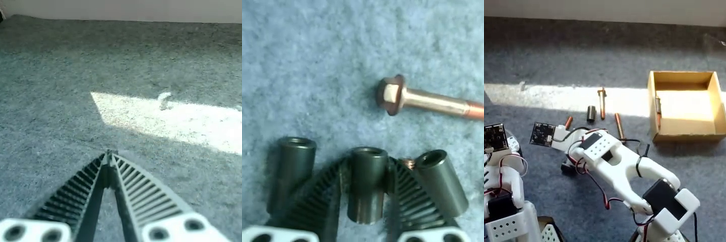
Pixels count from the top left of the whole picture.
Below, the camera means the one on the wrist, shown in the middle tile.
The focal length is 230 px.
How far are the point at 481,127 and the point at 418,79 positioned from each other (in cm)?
4.8

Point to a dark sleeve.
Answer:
(367, 186)

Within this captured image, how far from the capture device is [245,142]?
4.35 inches

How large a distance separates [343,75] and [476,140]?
83 mm

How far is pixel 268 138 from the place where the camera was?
112mm

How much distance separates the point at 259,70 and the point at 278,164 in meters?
0.043

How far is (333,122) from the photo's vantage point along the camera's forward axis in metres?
0.115

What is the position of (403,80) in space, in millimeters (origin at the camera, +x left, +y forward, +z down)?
(-18, 104, -18)

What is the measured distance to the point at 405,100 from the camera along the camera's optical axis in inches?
4.18

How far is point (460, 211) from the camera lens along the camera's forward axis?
0.117m

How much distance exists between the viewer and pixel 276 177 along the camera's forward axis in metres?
0.104

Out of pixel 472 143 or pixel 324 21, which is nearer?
pixel 324 21

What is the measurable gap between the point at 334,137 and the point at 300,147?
0.020 m

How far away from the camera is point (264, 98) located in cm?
10.9

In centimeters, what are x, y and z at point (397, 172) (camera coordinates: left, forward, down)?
(-1.6, 10.5, 2.4)

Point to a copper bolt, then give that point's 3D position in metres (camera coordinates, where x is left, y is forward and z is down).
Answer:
[438,102], at (-0.038, 0.111, -0.009)

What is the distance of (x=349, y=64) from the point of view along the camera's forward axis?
11.2cm

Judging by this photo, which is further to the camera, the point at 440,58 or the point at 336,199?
the point at 440,58

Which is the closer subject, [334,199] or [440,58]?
[334,199]
